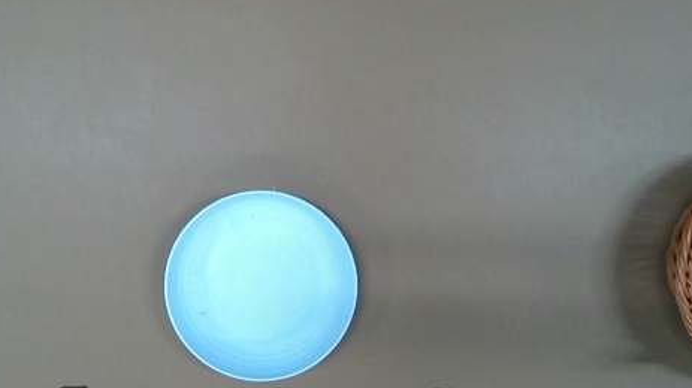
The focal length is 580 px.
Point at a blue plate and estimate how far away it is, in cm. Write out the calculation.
Location: (262, 287)
Endpoints: (165, 286), (359, 286)
Size in the image = 359 - 165 = 194 px
True size: about 20.1 cm
Distance = focal length * true size / size in the image = 580 * 20.1 / 194 = 60.1 cm
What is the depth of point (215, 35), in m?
0.608
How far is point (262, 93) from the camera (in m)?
0.612
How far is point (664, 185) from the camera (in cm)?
63.1
